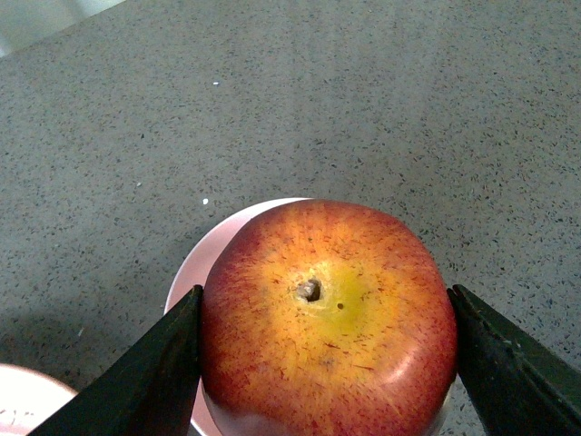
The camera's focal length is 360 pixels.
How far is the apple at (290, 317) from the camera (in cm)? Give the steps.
Real size: about 5.9 cm
Edge pixels: (201, 317), (454, 317)
Size in the image = 454 - 201 = 253 px
Depth = focal length * real size / size in the image = 360 * 5.9 / 253 = 8.4 cm
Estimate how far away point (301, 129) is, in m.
0.268
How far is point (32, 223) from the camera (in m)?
0.242
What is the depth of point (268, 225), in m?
0.094
